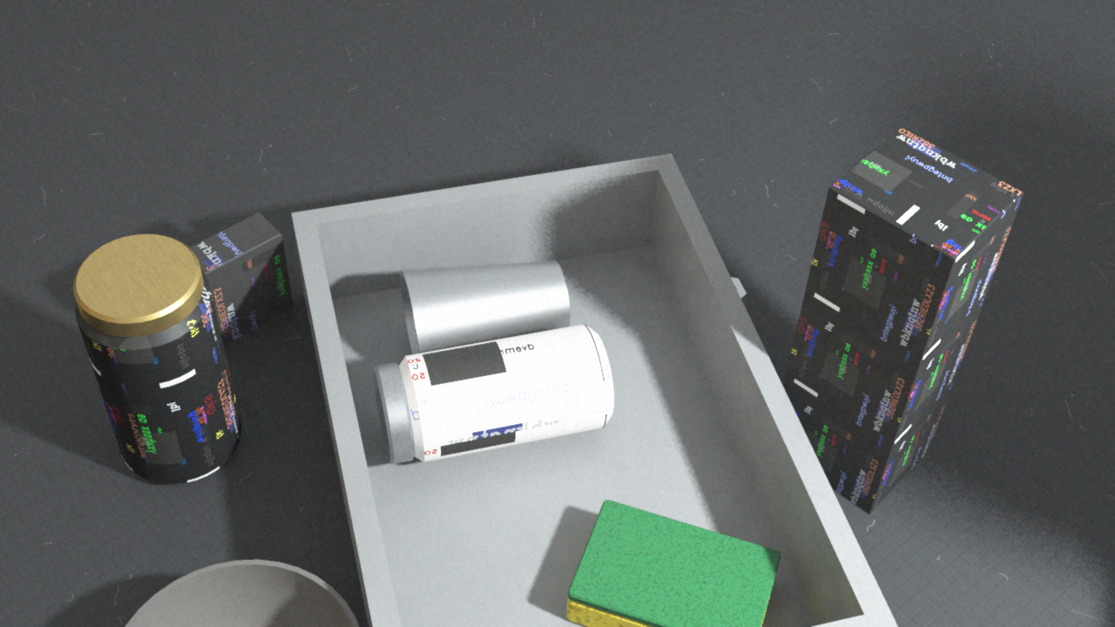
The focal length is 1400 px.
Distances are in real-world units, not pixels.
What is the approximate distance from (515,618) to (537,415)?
12.1 cm

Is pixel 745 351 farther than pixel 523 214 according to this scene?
No

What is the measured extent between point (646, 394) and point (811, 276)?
6.94 inches

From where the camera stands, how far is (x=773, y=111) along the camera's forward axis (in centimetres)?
111.5

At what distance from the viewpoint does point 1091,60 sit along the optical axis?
1.17 m

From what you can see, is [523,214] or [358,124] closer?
[523,214]

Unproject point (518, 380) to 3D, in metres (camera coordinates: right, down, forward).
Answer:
(-0.023, 0.040, 0.836)

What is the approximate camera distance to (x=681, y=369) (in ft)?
3.04

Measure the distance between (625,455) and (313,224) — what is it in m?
0.25

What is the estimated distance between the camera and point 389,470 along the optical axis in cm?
86.4

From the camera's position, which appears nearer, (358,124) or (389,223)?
(389,223)

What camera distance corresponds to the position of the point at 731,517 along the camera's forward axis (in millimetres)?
847

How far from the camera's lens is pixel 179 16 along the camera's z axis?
1179mm

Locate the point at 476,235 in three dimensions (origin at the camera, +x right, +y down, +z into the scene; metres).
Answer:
(-0.055, -0.053, 0.951)

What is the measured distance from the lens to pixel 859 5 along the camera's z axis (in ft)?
3.99

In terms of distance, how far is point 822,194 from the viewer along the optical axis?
105.0cm

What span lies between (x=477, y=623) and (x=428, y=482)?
4.05 inches

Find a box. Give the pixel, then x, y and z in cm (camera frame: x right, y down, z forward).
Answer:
[893,308], at (17.7, -0.3, 74.1)
